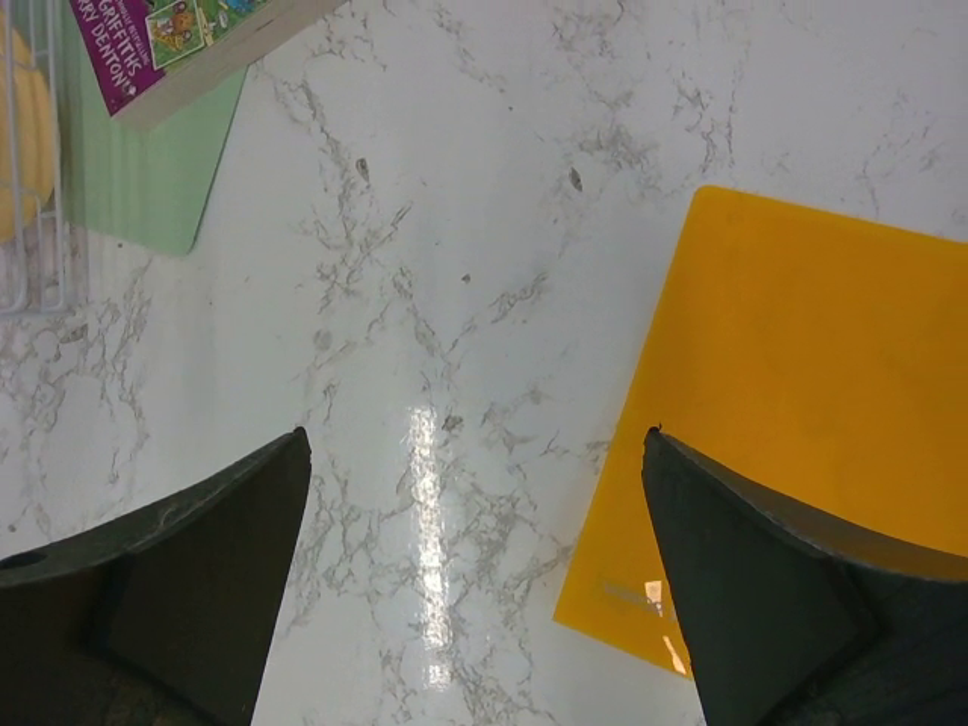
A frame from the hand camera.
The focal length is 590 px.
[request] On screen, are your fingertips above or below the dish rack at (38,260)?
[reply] below
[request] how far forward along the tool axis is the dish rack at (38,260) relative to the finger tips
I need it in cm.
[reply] 25 cm
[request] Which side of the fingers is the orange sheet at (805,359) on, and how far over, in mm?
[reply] right 161 mm
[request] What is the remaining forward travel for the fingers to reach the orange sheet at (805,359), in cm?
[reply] 11 cm
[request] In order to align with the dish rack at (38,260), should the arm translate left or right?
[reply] left
